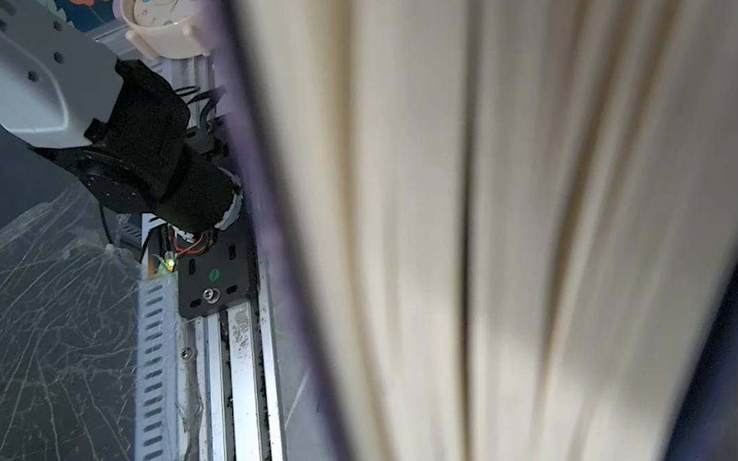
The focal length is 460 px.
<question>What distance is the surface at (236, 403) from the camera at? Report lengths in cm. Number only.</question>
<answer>41.4</answer>
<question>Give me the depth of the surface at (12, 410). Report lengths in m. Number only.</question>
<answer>0.503</answer>
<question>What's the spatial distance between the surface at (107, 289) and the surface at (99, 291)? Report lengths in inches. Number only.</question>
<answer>0.3</answer>
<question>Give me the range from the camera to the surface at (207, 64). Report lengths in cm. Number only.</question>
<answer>60.5</answer>
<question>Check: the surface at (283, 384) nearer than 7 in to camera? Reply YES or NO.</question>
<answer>NO.</answer>
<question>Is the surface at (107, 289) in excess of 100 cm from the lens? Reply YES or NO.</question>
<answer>NO.</answer>
